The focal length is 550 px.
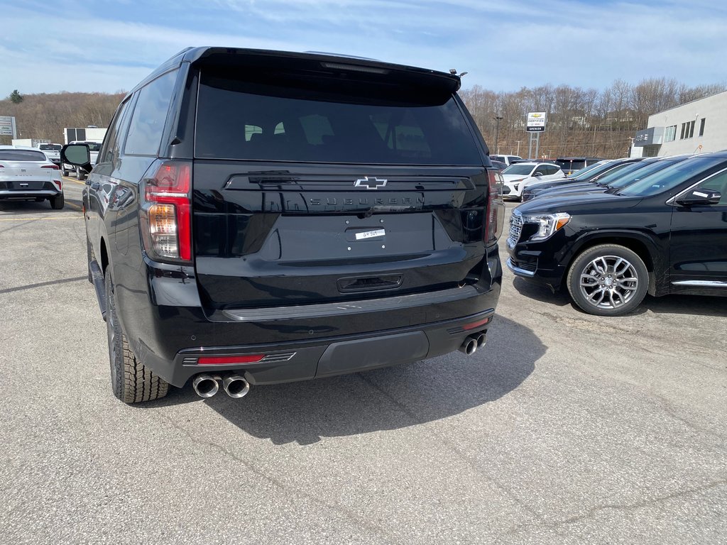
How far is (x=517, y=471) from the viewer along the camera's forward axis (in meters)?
2.84

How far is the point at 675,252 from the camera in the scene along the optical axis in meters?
5.48

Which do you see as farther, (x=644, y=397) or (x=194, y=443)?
(x=644, y=397)

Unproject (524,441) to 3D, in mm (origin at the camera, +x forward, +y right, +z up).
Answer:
(3143, 917, -962)

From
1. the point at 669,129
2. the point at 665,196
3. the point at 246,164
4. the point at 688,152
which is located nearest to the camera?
the point at 246,164

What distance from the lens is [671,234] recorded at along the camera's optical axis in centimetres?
548

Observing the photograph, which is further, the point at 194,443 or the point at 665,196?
the point at 665,196

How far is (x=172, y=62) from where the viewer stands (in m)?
2.91

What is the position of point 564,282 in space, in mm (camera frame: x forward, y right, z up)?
(6051, 2210, -105)

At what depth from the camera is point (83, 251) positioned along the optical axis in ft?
28.4

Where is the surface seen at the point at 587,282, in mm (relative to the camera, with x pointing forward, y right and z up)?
(5762, 2342, -100)

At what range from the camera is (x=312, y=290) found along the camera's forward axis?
2.58m

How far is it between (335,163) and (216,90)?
0.64m

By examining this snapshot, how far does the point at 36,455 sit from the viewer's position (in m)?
2.85

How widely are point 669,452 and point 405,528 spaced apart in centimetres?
167

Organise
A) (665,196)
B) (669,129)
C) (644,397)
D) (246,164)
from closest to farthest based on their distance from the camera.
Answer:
(246,164) → (644,397) → (665,196) → (669,129)

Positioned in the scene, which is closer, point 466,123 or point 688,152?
point 466,123

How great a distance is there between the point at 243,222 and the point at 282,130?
518mm

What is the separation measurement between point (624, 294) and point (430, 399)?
124 inches

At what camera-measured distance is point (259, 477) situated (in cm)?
273

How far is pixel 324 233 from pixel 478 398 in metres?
1.77

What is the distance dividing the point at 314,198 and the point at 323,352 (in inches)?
28.6

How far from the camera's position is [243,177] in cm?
242
